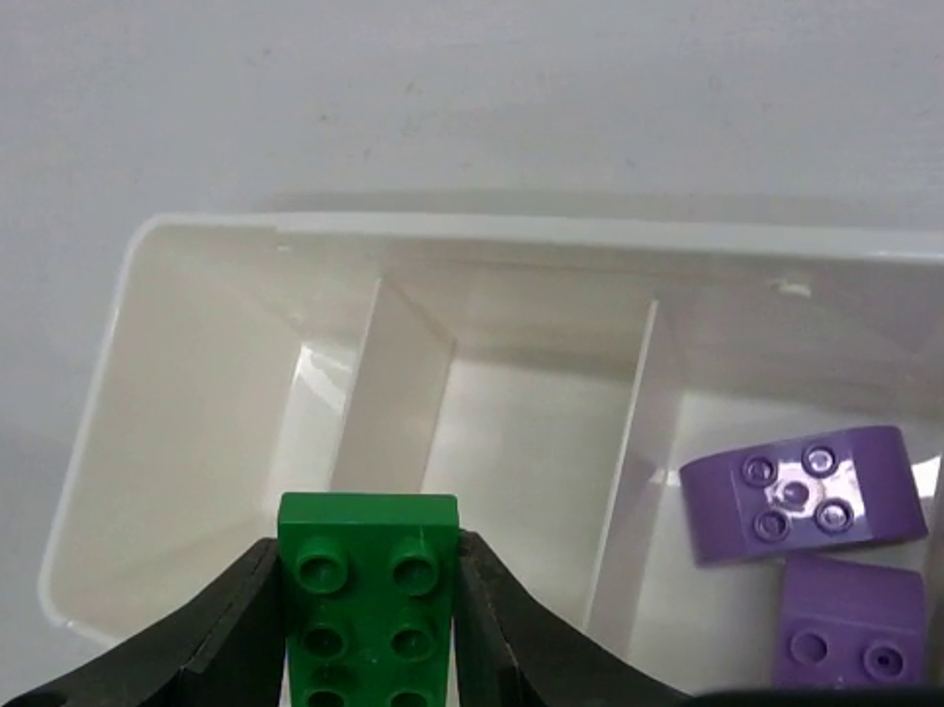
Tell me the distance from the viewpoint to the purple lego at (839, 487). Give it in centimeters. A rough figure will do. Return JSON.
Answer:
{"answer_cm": 21}
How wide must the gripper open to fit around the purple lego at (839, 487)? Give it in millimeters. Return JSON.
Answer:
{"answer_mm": 31}
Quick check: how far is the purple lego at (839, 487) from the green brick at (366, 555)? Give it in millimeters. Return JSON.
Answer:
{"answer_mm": 149}
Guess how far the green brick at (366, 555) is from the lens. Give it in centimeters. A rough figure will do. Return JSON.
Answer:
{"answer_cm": 13}
